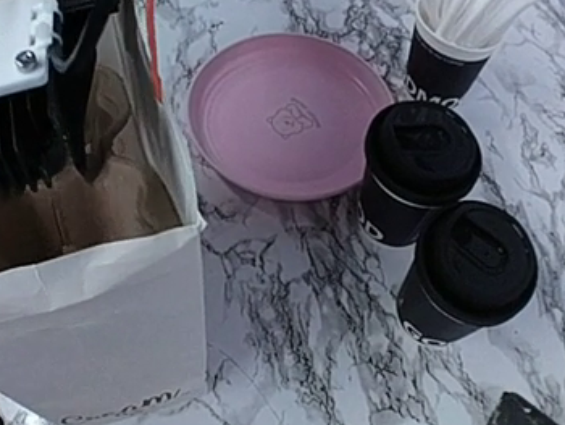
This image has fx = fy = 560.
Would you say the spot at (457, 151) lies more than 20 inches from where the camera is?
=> No.
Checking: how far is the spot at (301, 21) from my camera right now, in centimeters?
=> 61.1 centimeters.
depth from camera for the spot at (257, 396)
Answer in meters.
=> 0.409 meters.
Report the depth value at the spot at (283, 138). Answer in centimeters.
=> 52.0 centimeters.
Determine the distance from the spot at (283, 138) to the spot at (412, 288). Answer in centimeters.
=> 20.8 centimeters.
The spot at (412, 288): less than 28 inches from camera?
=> Yes.
